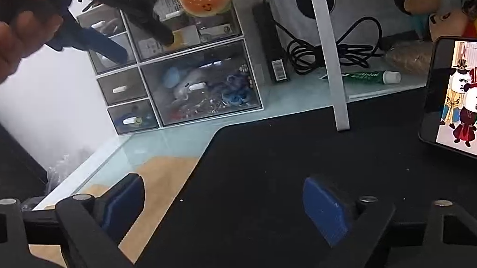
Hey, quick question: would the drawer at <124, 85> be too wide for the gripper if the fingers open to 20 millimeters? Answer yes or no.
Yes
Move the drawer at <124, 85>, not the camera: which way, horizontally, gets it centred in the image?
right
